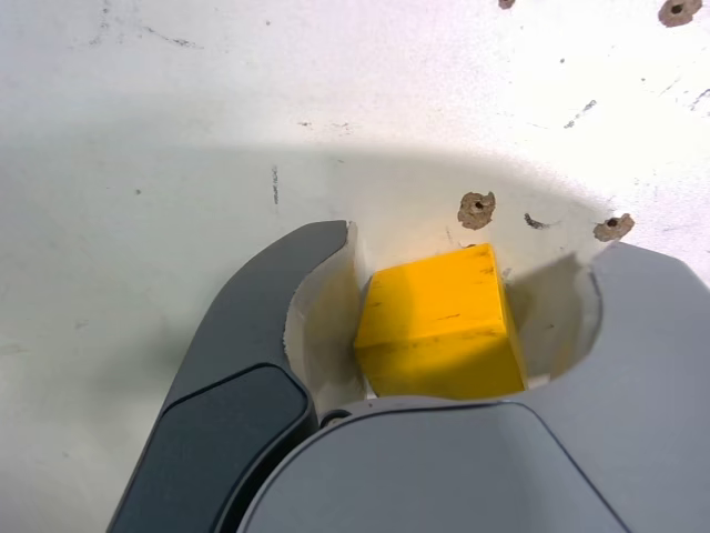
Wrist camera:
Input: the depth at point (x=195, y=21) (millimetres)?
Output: 119 millimetres.
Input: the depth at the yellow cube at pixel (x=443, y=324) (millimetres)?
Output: 112 millimetres.
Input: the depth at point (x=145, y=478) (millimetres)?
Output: 62 millimetres.
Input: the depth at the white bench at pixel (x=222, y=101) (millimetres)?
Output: 129 millimetres.
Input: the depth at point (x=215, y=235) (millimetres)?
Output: 155 millimetres.
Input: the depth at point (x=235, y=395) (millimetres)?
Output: 71 millimetres.
